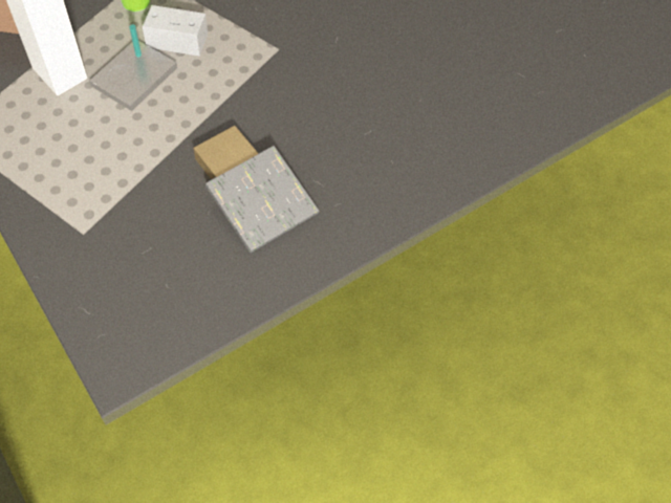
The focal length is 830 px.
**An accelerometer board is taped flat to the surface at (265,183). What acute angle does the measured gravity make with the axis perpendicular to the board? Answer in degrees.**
14

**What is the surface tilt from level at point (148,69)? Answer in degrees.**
0

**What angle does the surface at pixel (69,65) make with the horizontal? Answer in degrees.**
90

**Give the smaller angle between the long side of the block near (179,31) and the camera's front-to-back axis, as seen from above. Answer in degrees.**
83

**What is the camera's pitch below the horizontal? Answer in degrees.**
60

